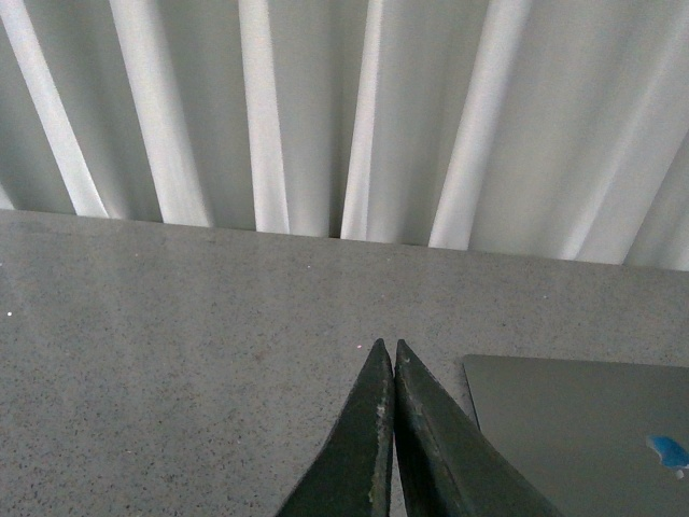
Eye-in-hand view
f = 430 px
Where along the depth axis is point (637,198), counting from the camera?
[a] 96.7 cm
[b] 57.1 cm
[b]
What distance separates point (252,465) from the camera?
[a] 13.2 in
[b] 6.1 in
[a]
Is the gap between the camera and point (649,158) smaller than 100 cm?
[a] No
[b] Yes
[b]
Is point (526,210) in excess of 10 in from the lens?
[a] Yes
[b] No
[a]
